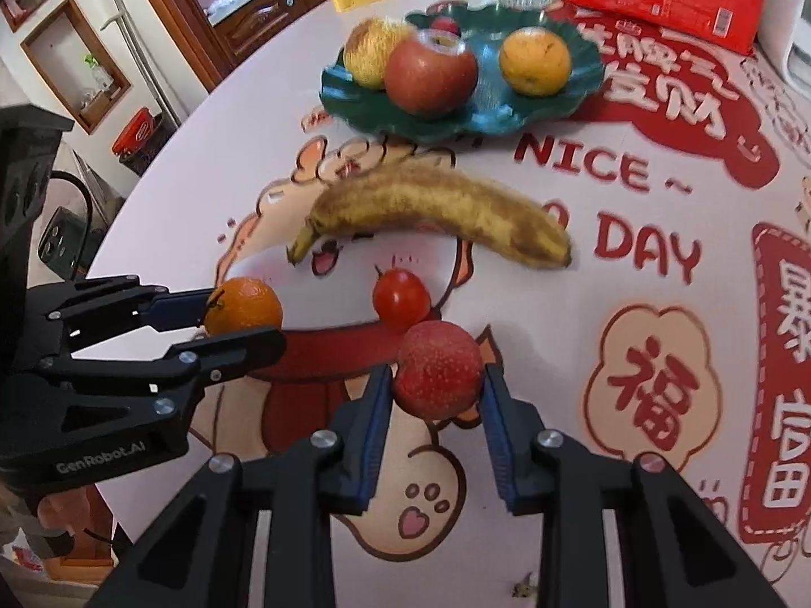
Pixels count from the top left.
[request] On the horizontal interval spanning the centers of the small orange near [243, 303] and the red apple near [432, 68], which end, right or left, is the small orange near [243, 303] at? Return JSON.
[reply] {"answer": "left"}
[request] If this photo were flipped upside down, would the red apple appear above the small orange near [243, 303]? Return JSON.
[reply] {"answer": "no"}
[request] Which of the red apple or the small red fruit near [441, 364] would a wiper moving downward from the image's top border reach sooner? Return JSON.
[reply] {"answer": "the red apple"}
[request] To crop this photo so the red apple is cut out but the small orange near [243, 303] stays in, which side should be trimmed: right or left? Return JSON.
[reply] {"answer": "right"}
